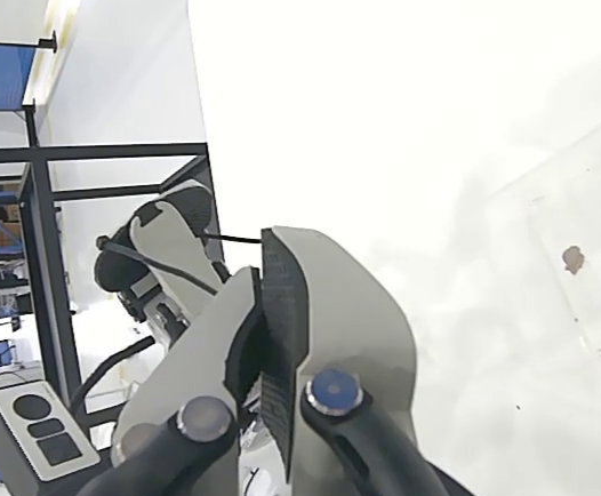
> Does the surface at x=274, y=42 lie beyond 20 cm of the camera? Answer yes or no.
Yes.
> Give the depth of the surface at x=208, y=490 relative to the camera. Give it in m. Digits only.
0.081
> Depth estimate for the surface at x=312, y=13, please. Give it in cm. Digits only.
45.3
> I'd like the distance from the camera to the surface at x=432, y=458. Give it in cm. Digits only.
39.9
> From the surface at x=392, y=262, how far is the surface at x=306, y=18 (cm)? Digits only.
22.3
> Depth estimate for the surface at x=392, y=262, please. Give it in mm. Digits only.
408
